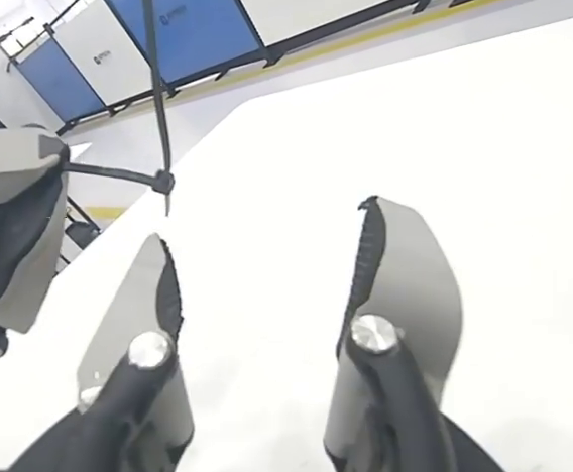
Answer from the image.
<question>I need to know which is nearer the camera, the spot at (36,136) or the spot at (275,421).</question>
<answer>the spot at (36,136)</answer>
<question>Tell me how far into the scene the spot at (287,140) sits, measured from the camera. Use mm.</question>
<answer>532 mm</answer>
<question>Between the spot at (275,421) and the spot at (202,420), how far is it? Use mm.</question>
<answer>54 mm</answer>
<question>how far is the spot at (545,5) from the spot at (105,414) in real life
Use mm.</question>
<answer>2275 mm</answer>
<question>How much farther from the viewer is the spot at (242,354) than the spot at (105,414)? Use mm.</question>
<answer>237 mm</answer>
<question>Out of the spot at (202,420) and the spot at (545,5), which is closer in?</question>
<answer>the spot at (202,420)</answer>
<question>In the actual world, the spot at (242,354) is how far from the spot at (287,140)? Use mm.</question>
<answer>296 mm</answer>
